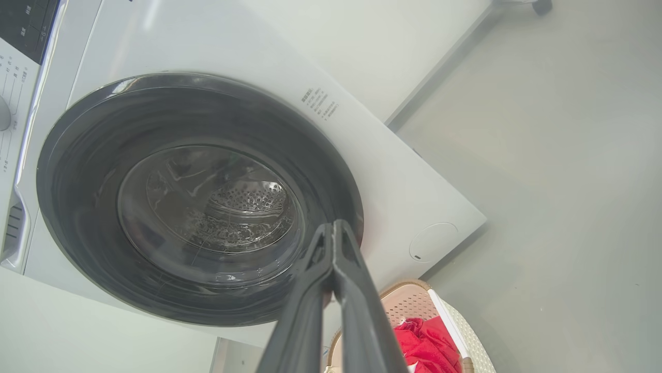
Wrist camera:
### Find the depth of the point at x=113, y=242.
38.2cm

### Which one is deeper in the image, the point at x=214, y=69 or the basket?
the basket

